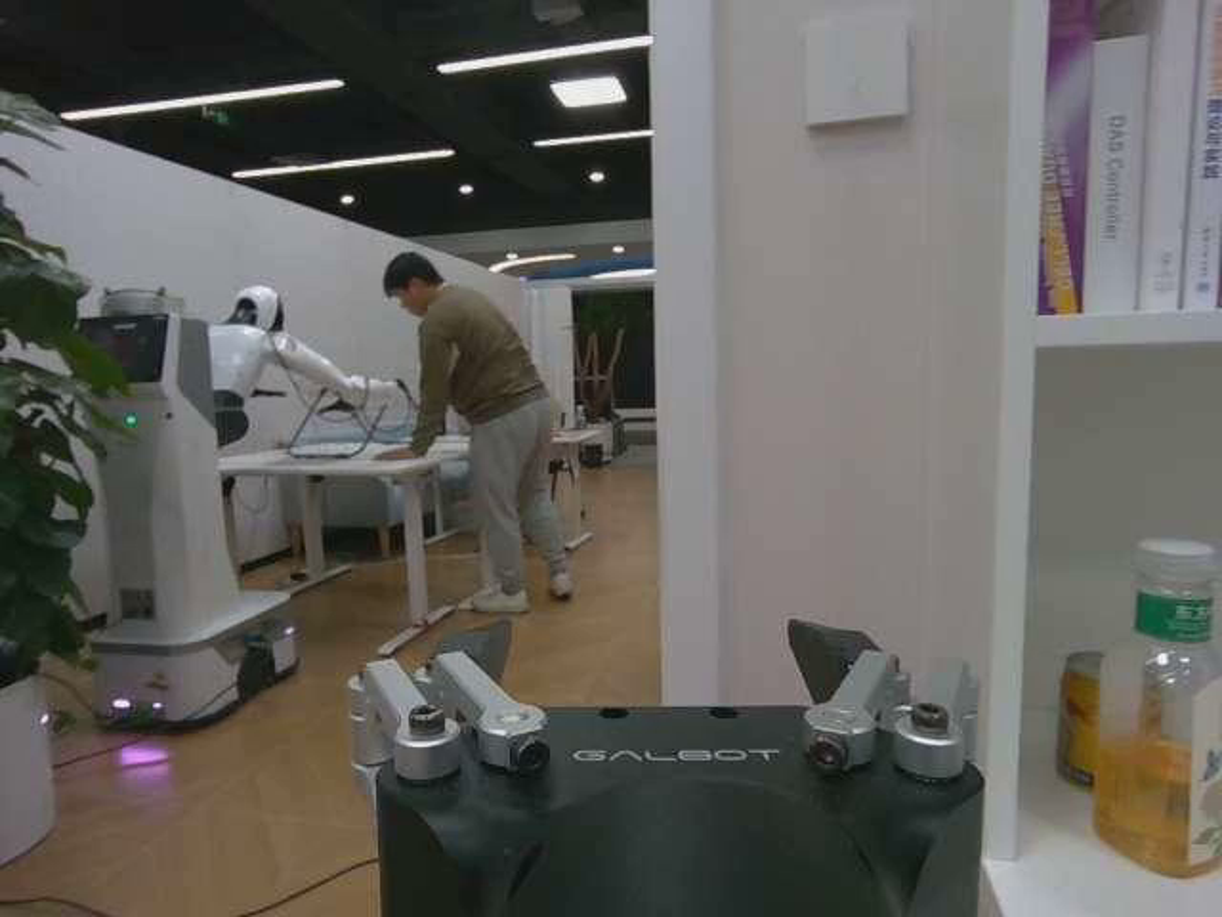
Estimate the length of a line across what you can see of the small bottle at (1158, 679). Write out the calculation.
Real size: about 20.8 cm
Edge pixels: (1158, 539), (1158, 872)
Apparent size = 872 - 539 = 333 px
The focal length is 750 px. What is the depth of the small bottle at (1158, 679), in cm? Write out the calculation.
Depth = focal length * real size / apparent size = 750 * 20.8 / 333 = 46.8 cm
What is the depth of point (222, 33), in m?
5.795
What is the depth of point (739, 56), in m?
0.691
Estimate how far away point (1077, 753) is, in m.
0.563
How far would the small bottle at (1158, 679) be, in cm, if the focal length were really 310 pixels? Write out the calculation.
Depth = focal length * real size / apparent size = 310 * 20.8 / 333 = 19.4 cm
